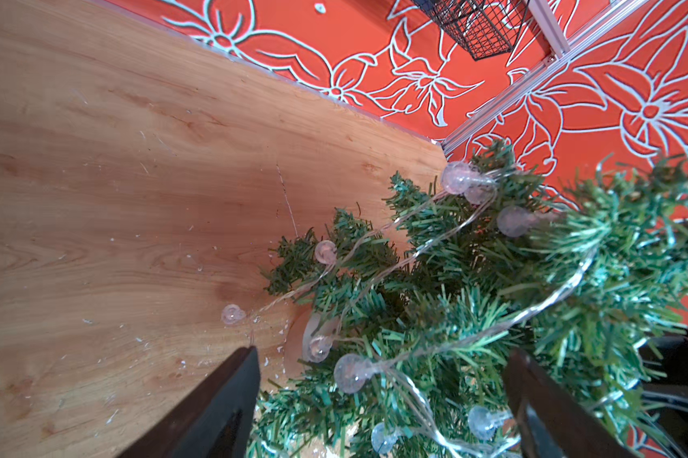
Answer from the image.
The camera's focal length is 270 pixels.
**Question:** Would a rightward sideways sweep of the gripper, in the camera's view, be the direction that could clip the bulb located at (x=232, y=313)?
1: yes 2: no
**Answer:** 2

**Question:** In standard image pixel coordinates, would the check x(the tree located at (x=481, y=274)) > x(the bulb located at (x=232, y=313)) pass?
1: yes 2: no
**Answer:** 1

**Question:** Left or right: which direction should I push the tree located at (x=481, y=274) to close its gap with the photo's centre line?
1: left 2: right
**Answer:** 1

